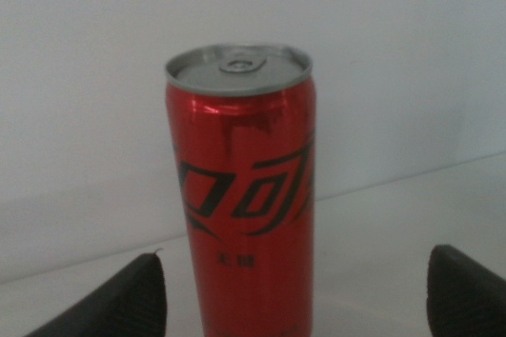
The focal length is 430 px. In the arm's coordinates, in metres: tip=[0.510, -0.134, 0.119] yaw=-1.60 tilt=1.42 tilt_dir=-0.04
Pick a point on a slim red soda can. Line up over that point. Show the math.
Slim red soda can: pixel (240, 94)
Where the gripper would land: below the image
Offset right in the image ≈ -0.017 m
Offset up in the image ≈ 0.043 m
Image right, in the arm's axes = (cos(yaw), sin(yaw)) = (cos(-1.60), sin(-1.60)) = (-0.029, -1.000)
Image up, in the arm's axes = (-sin(yaw), cos(yaw)) = (1.000, -0.029)
Move = offset right × image right + offset up × image up = -0.017 × (-0.029, -1.000) + 0.043 × (1.000, -0.029) = (0.043, 0.016) m
Goal = tip + move = (0.510, -0.134) + (0.043, 0.016) = (0.553, -0.118) m
Length of the move = √(0.043² + 0.016²) = 0.046 m
Lined up already (within 0.02 m)? 0.046 ≥ 0.02, so no
